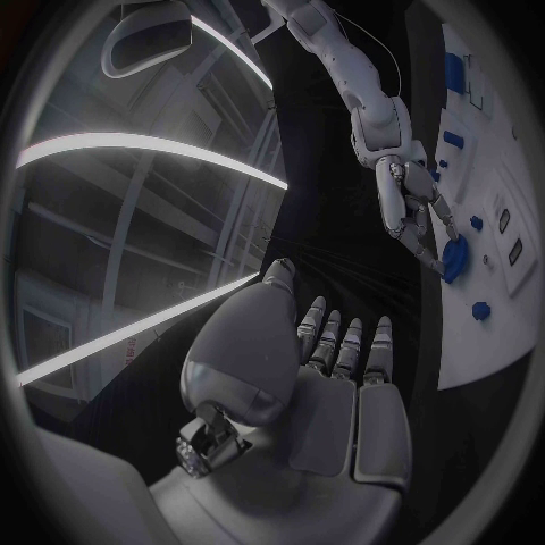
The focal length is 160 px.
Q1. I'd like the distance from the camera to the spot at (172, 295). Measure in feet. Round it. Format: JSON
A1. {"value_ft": 7}

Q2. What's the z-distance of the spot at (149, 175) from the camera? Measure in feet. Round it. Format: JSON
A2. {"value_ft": 5}

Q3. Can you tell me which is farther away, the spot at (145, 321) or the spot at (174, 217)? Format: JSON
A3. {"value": "spot at (174, 217)"}

